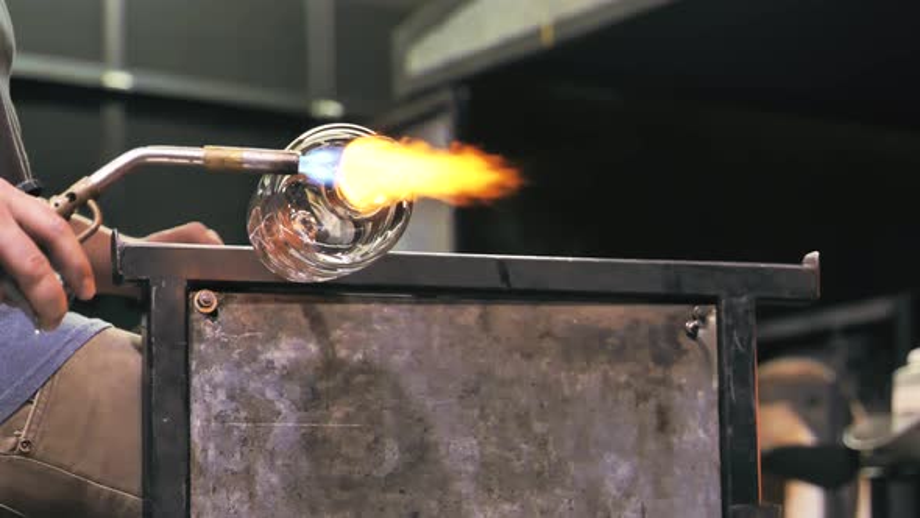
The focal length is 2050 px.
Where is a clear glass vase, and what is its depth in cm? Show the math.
Position in the image: (320, 214)
Edge pixels: (320, 127), (320, 281)
Size in pixels = 281 - 127 = 154 px
True size ≈ 13.1 cm
Distance = focal length × true size / size in pixels = 2050 × 13.1 / 154 = 174.4 cm
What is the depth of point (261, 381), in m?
1.76
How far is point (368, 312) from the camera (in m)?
1.80
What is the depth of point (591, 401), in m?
1.85
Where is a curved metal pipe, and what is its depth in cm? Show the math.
Position in the image: (172, 158)
Edge pixels: (50, 202), (297, 152)
Size in pixels = √((297 - 50)² + (202 - 152)²) = 252 px
True size ≈ 20.8 cm
Distance = focal length × true size / size in pixels = 2050 × 20.8 / 252 = 169.2 cm
